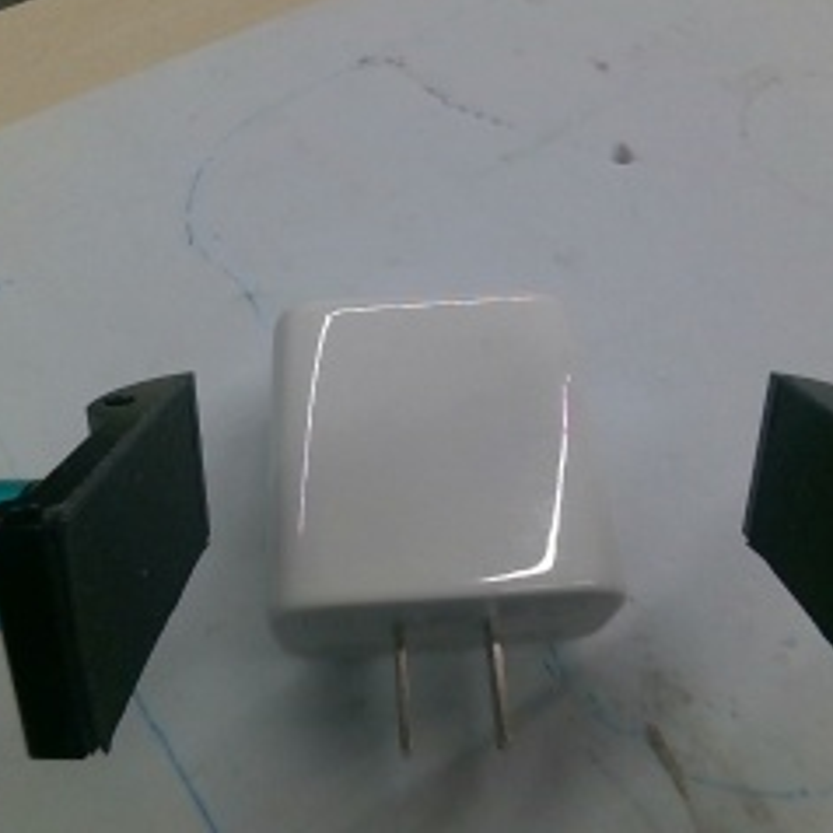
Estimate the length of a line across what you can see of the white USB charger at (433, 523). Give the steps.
Real span ≈ 4.4 cm
Opposite edges: (274, 529), (606, 517)
Apparent span = sqrt((606 - 274)^2 + (529 - 517)^2) = 332 px
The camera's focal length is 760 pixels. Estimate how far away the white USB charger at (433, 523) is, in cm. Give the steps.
Distance from the camera = focal length * real span / apparent span = 760 * 4.4 / 332 = 10.1 cm
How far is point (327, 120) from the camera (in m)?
0.181
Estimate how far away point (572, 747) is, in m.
0.111
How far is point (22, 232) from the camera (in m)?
0.161
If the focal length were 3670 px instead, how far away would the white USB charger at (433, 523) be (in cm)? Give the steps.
Distance from the camera = focal length * real span / apparent span = 3670 * 4.4 / 332 = 48.6 cm
